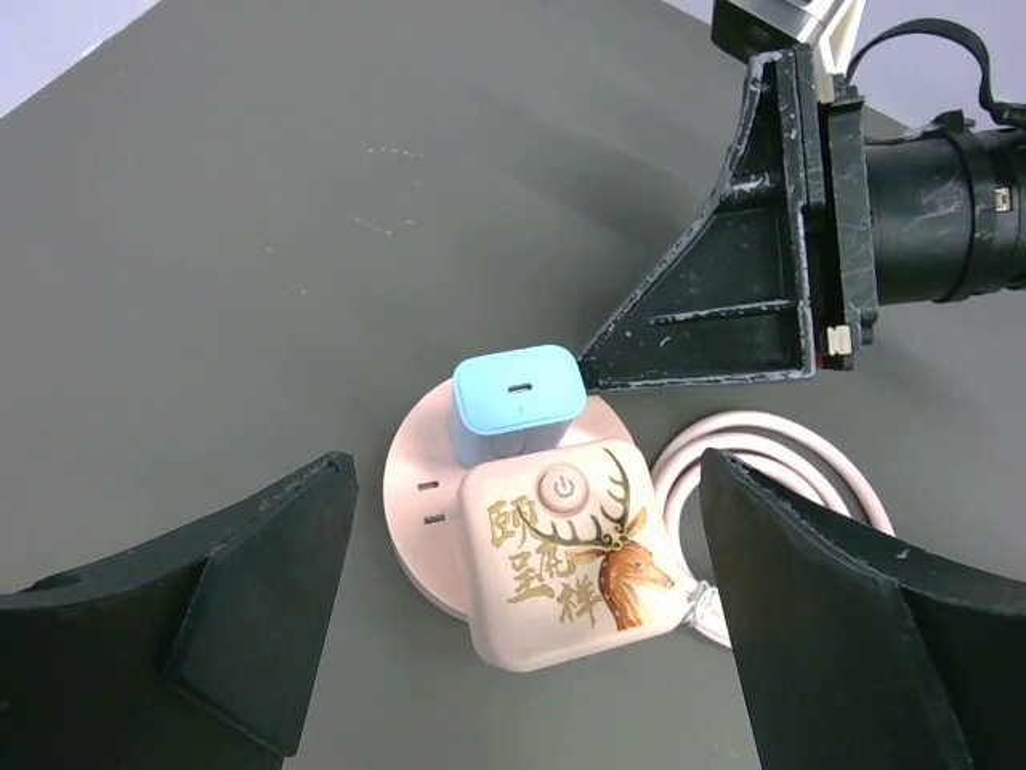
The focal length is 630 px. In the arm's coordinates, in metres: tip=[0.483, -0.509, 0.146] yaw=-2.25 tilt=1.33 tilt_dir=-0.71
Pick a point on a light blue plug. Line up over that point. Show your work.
Light blue plug: at (518, 400)
Spot straight below the gripper: (516, 494)
Offset right in the image ≈ 0.002 m
Offset up in the image ≈ 0.035 m
Image right, in the arm's axes = (cos(yaw), sin(yaw)) = (cos(-2.25), sin(-2.25)) = (-0.628, -0.778)
Image up, in the arm's axes = (-sin(yaw), cos(yaw)) = (0.778, -0.628)
Move = offset right · image right + offset up · image up = 0.002 · (-0.628, -0.778) + 0.035 · (0.778, -0.628) = (0.026, -0.024) m
Target = tip + move = (0.483, -0.509) + (0.026, -0.024) = (0.509, -0.533) m
Length of the move = √(0.026² + (-0.024)²) = 0.035 m
Lined up before the move (within 0.02 m)? 0.035 ≥ 0.02, so no
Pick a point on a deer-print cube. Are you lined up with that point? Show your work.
Deer-print cube: at (565, 544)
Spot straight below the gripper: (516, 494)
Offset right in the image ≈ 0.013 m
Offset up in the image ≈ -0.013 m
Image right, in the arm's axes = (cos(yaw), sin(yaw)) = (cos(-2.25), sin(-2.25)) = (-0.628, -0.778)
Image up, in the arm's axes = (-sin(yaw), cos(yaw)) = (0.778, -0.628)
Move = offset right · image right + offset up · image up = 0.013 · (-0.628, -0.778) + (-0.013) · (0.778, -0.628) = (-0.018, -0.002) m
Target = tip + move = (0.483, -0.509) + (-0.018, -0.002) = (0.465, -0.511) m
Length of the move = √((-0.018)² + (-0.002)²) = 0.018 m
Lined up (within 0.02 m)? 0.018 < 0.02, so yes
